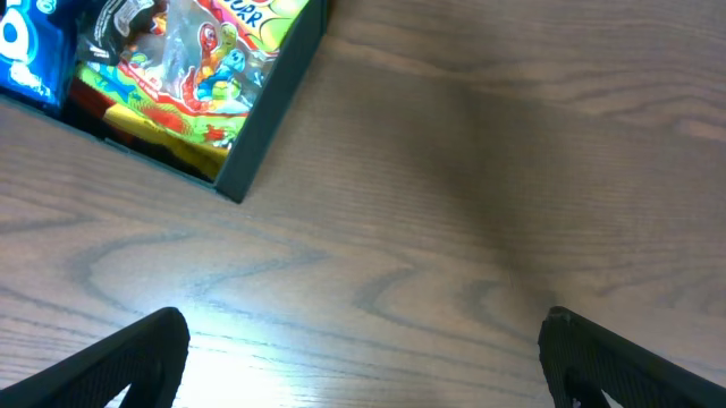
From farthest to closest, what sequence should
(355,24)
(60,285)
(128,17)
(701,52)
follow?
(701,52), (355,24), (60,285), (128,17)

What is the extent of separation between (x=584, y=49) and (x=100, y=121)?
18.20 inches

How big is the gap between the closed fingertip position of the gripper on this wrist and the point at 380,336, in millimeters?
239

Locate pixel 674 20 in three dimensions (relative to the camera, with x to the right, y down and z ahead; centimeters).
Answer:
(34.1, -19.7, 39.6)

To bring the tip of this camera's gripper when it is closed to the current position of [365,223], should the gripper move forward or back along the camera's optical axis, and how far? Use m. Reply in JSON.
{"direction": "forward", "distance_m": 0.235}

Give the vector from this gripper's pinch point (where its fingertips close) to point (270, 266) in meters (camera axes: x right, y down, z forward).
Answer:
(-0.076, 0.020, 0.220)

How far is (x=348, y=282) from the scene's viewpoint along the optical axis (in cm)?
32.1

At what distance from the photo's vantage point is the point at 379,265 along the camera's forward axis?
0.326 metres

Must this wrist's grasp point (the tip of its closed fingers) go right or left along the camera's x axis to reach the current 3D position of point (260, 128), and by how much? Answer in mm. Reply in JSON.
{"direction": "left", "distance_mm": 76}

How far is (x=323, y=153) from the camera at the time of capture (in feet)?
1.091

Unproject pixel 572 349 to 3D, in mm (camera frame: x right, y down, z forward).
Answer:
(46, 32, 79)

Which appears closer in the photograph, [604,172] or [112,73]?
[112,73]

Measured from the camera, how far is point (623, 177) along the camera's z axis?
1.199 feet

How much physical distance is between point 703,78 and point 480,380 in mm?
396

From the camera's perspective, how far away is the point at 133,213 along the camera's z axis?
1.006 feet

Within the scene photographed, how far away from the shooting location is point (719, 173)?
379 millimetres

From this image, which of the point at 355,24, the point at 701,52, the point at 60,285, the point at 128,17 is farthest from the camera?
the point at 701,52

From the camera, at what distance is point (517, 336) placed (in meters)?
0.333

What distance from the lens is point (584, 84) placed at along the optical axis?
37.3cm

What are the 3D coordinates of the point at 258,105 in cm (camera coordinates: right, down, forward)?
(-7.1, -6.8, 25.7)

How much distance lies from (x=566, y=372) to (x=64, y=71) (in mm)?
340

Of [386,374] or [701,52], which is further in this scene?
[701,52]

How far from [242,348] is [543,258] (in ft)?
0.927

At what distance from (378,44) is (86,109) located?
25.7cm

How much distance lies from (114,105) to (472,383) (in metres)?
0.384

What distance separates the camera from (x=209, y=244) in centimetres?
31.1

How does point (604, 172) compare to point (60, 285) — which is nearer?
point (60, 285)
